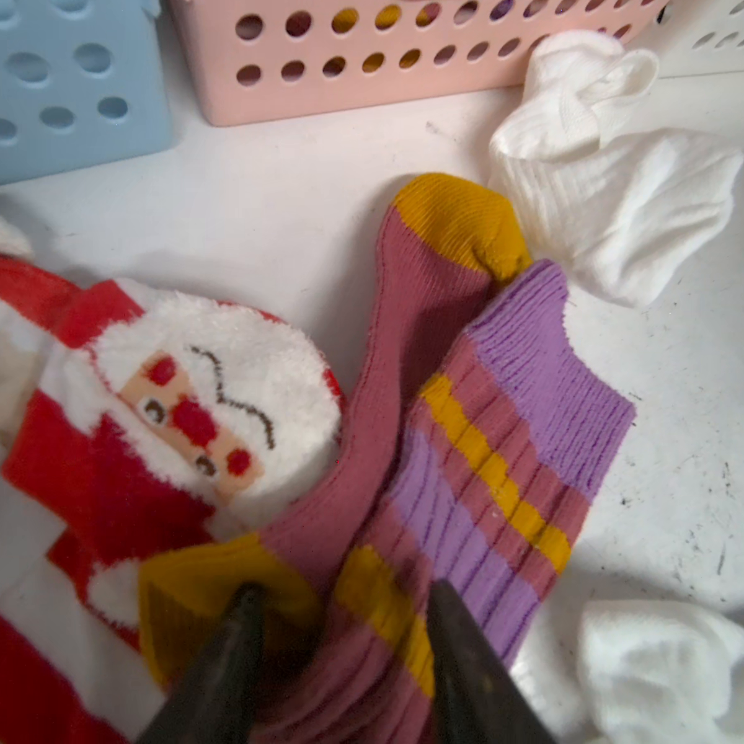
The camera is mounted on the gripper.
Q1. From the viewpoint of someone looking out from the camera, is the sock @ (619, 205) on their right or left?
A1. right

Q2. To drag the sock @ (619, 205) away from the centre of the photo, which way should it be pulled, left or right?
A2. right

